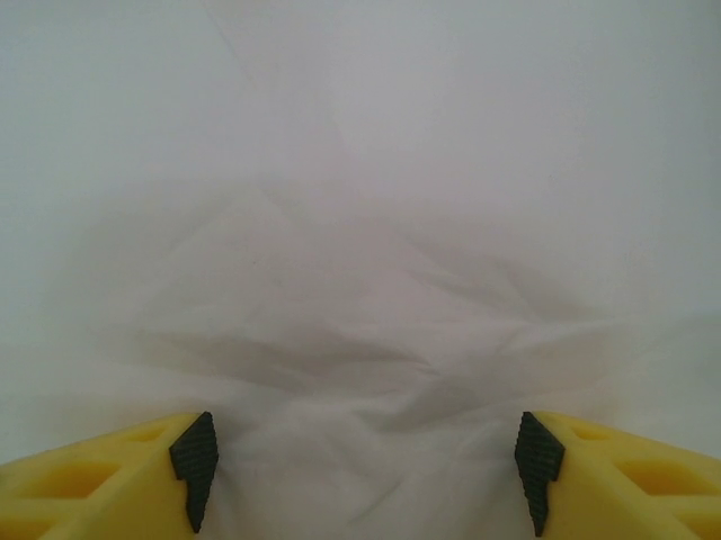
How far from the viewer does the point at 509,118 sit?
10.6 cm

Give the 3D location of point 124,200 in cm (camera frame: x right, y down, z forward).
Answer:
(-5.5, -1.5, 10.0)

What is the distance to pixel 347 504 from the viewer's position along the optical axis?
93 millimetres

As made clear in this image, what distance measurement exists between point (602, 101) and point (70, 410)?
0.141 m

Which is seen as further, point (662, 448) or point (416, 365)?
point (416, 365)

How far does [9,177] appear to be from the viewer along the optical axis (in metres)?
0.097

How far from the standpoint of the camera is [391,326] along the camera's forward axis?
0.099 meters

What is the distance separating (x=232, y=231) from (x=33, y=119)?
0.053 m

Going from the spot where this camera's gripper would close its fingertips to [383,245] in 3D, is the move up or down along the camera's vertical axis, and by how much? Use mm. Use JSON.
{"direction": "up", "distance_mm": 40}

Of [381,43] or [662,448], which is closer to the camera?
[662,448]

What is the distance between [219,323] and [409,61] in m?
0.079

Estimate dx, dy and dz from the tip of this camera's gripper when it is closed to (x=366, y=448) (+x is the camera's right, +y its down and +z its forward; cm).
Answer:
(0.0, 0.4, 0.1)

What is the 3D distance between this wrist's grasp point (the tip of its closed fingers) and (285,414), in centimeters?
1.8

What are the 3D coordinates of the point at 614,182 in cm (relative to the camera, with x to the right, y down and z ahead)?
(5.9, -2.0, 10.3)

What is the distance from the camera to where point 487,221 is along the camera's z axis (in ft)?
0.336

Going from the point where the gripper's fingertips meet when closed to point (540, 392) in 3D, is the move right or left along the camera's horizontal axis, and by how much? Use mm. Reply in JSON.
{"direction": "right", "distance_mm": 39}

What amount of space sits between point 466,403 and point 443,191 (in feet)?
0.159

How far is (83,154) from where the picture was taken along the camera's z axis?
10.0 cm

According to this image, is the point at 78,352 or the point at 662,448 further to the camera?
the point at 78,352

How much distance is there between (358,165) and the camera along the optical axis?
0.338 ft

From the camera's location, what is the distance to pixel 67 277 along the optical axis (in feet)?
0.322

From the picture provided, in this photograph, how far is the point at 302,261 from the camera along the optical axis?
100 mm

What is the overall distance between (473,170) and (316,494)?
0.081 m

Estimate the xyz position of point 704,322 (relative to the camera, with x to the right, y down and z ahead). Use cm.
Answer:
(7.9, 1.3, 10.1)

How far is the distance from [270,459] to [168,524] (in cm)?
2.5
